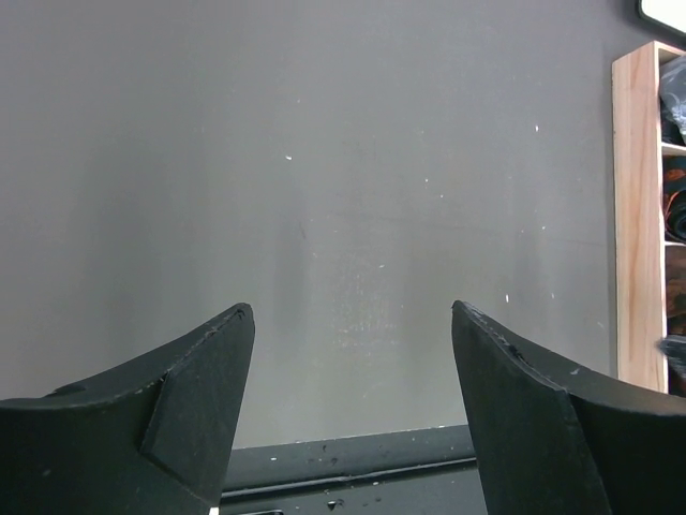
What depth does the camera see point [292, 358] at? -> About 33.1 centimetres
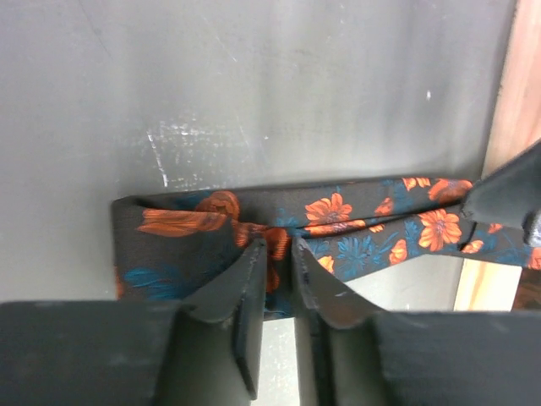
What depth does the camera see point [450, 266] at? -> About 33.1 centimetres
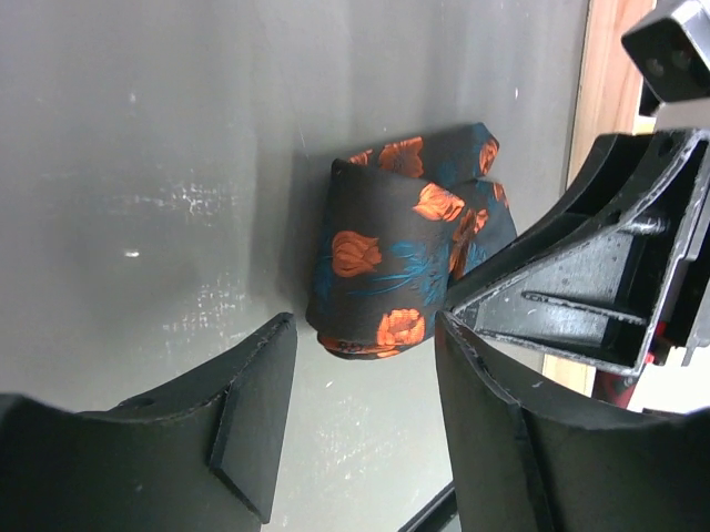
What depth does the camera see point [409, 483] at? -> About 30.4 centimetres
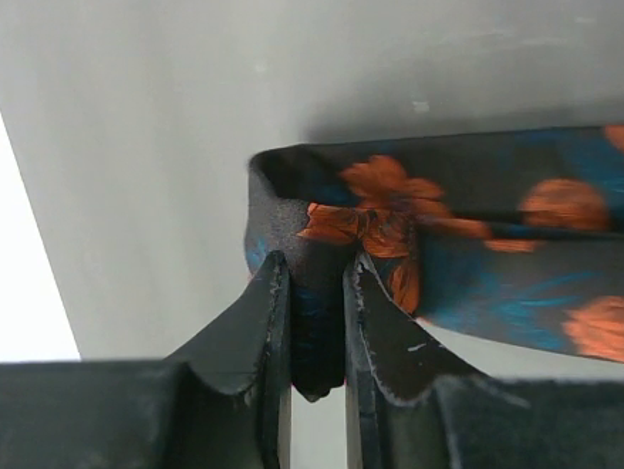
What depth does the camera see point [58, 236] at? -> About 44.0 centimetres
